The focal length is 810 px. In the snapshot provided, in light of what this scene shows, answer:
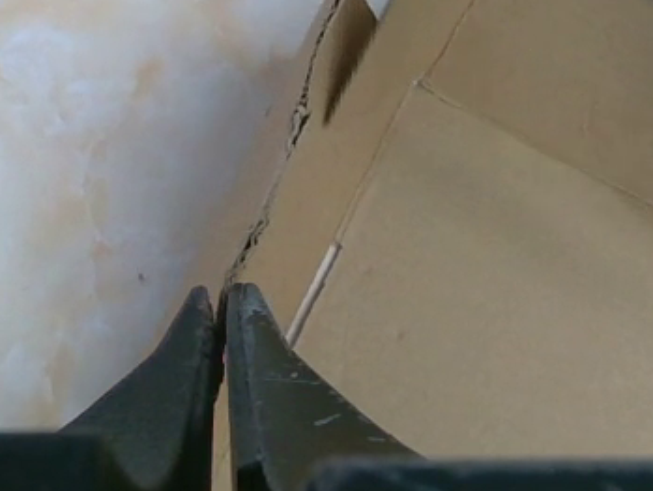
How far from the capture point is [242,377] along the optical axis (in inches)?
3.99

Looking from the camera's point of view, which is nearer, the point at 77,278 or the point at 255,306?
the point at 255,306

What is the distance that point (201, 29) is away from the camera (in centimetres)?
26.9

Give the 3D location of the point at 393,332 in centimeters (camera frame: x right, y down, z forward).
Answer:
(2.0, 2.7, 26.4)

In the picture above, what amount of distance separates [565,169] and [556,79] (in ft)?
0.098

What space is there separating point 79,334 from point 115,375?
0.018m

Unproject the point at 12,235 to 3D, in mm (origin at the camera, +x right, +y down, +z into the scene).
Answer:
(-103, -3, 256)

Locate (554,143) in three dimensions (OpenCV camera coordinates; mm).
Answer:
(73, -34, 273)

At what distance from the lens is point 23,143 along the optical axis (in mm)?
259

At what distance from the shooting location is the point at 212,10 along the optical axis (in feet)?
0.887

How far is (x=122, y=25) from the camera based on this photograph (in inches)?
10.48

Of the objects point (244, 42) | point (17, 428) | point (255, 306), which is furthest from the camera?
point (244, 42)

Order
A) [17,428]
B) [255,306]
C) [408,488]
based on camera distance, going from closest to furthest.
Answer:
[408,488], [255,306], [17,428]

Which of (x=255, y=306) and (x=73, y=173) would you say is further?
(x=73, y=173)

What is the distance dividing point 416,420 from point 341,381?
0.026m

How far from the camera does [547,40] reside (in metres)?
0.264

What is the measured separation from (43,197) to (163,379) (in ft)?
0.583

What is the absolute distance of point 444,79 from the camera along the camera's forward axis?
272 mm

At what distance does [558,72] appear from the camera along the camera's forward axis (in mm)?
265

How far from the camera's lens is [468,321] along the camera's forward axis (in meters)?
0.267

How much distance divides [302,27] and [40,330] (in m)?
0.134

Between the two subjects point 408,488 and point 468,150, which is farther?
point 468,150

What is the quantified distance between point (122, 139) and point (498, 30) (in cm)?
12.7
